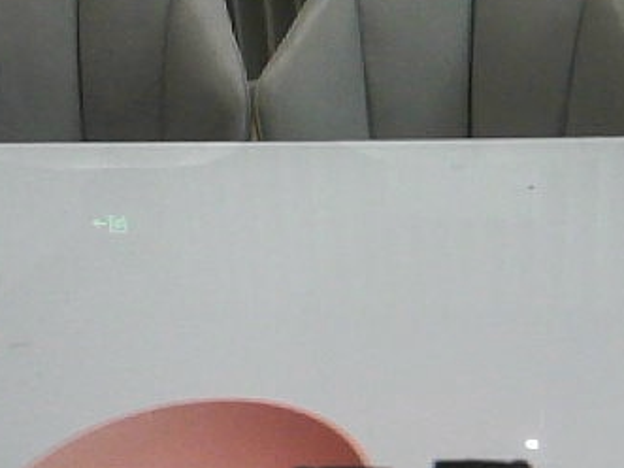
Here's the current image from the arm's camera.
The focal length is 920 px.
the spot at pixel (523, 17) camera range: 42.0 inches.
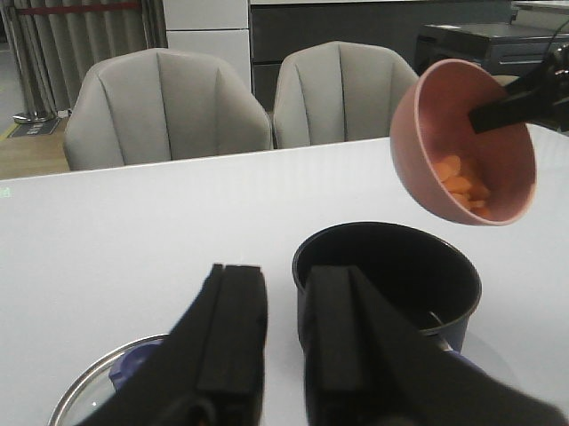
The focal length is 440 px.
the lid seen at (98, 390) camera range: 15.7 inches.
